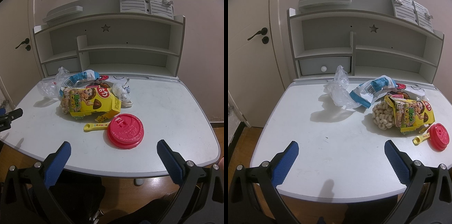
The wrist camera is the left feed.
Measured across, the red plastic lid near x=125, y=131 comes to 78 mm.
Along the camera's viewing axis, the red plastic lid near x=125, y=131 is 218 mm out.
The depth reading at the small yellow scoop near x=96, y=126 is 244 mm.
